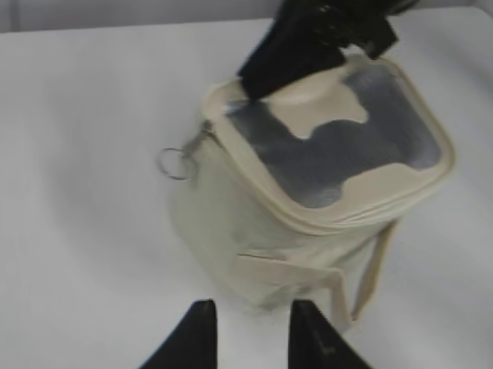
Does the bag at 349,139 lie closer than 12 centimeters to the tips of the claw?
No.
